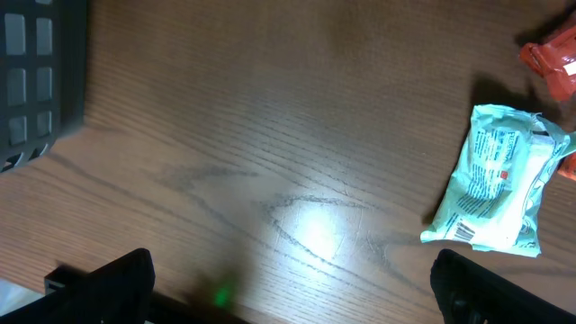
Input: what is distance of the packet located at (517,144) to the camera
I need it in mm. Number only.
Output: 194
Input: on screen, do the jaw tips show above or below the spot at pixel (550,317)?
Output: above
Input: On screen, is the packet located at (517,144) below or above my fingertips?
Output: above
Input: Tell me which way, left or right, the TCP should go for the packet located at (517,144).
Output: right
